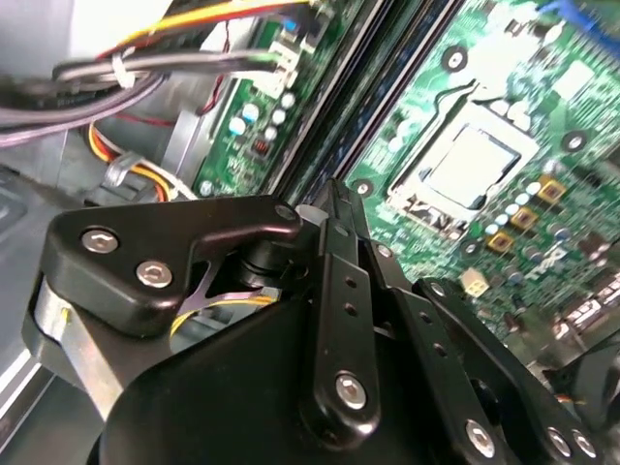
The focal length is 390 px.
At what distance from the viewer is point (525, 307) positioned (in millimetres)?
241

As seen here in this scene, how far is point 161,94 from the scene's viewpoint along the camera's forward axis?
20.2cm

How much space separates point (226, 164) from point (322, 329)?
5.80 inches

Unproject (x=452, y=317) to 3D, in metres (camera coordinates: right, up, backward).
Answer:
(0.042, -0.026, -0.112)

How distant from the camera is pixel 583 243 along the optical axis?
217 mm

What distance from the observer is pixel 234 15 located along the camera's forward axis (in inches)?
4.79

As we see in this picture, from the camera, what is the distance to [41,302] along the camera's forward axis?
0.252 feet

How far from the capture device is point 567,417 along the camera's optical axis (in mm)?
89

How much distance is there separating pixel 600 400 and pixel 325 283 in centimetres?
18.0

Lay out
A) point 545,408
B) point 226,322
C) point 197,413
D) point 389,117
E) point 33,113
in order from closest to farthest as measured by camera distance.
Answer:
1. point 197,413
2. point 545,408
3. point 33,113
4. point 389,117
5. point 226,322

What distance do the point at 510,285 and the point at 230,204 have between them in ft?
0.657

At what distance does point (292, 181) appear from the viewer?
0.657ft

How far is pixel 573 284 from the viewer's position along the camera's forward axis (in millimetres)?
235

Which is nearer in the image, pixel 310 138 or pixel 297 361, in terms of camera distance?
pixel 297 361

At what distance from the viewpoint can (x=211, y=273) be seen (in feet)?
0.334

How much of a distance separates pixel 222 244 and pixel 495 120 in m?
0.147

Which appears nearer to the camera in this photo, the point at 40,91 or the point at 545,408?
the point at 545,408

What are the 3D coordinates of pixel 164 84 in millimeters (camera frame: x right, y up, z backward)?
(-76, 75, -199)

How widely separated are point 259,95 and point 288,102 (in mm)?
17

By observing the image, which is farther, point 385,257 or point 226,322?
point 226,322

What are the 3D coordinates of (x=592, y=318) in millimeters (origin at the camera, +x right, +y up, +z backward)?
(177, -55, -236)

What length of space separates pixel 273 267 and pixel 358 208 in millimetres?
55

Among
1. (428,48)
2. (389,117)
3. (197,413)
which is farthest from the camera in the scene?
(389,117)
